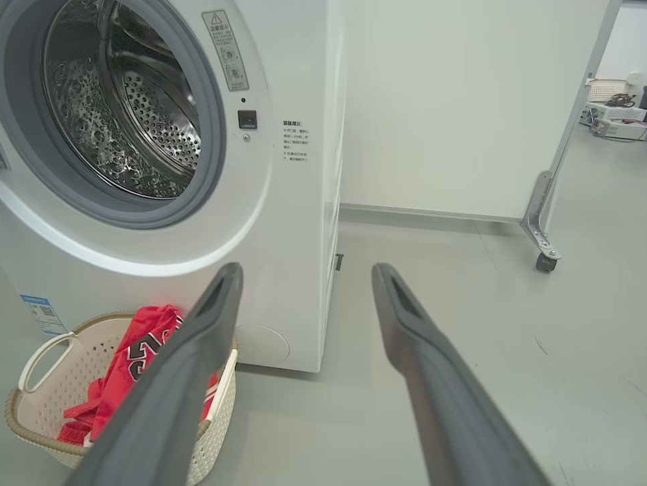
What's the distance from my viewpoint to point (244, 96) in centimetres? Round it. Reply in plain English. From where the picture was taken, point (244, 96) is about 36cm away.
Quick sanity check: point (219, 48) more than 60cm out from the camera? no
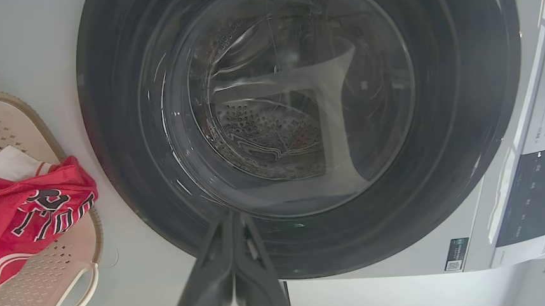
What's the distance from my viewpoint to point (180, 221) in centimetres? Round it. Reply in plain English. From where the picture was taken, point (180, 221) is about 38cm away.
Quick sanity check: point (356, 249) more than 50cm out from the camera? no
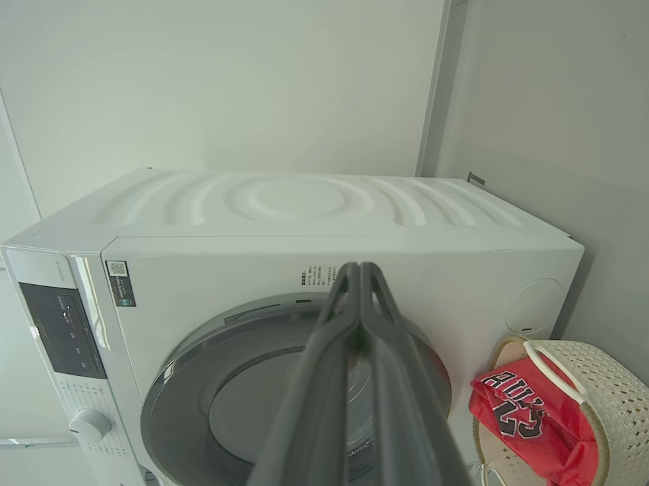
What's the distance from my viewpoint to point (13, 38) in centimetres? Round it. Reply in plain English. From where the picture was taken, point (13, 38) is about 53cm away.
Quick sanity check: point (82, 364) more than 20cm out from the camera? yes
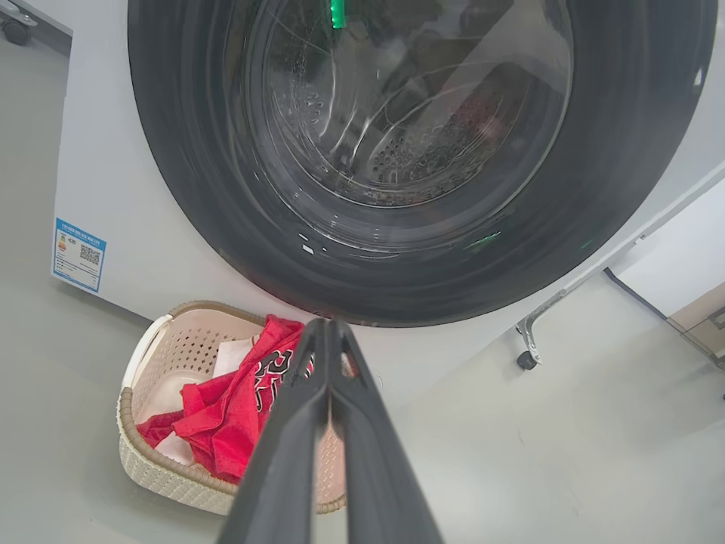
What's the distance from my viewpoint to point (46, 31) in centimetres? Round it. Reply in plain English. From where the picture was taken, point (46, 31) is about 81cm away.
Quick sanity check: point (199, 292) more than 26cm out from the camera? yes
